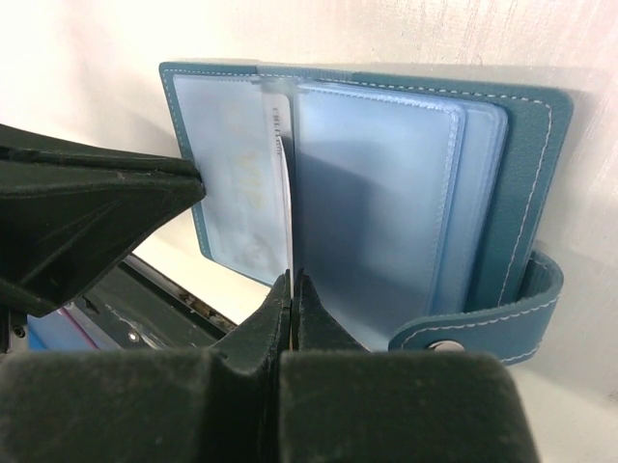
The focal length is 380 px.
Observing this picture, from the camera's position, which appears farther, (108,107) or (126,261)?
(126,261)

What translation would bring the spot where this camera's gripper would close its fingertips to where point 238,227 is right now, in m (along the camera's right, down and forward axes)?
(-0.029, -0.023, 0.035)

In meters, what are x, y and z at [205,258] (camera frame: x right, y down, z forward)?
(-0.064, 0.015, 0.228)

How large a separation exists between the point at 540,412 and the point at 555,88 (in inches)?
4.40

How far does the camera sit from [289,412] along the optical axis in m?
0.031

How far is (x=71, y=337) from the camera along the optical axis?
0.512 meters

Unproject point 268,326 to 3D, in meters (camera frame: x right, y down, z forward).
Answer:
(-0.011, 0.023, 0.094)

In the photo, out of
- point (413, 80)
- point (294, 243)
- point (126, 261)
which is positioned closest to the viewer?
point (413, 80)

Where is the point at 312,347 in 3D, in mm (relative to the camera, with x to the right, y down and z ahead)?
(0, 24, 80)

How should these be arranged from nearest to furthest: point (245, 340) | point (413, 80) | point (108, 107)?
point (245, 340)
point (413, 80)
point (108, 107)

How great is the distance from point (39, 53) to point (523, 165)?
11.29 inches

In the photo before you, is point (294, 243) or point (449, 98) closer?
point (449, 98)

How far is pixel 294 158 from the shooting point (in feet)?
0.465

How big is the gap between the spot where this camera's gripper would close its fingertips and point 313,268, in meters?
0.014

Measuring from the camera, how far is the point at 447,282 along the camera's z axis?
12.2 centimetres

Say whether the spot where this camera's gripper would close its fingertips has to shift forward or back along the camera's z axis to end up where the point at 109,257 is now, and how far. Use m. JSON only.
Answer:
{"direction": "forward", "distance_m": 0.020}

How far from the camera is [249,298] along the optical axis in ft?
0.711

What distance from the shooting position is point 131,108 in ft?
0.671

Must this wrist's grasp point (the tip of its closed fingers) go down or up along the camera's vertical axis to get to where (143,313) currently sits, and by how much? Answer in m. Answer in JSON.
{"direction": "down", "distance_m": 0.049}

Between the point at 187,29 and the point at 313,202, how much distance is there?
0.297 ft

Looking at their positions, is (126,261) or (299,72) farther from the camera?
(126,261)

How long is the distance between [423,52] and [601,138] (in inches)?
1.99

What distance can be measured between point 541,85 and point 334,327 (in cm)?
8.0

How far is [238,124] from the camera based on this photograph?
152mm

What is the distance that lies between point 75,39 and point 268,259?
166mm

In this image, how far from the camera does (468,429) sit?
0.098 feet

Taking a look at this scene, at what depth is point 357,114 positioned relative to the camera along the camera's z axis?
11.9 cm
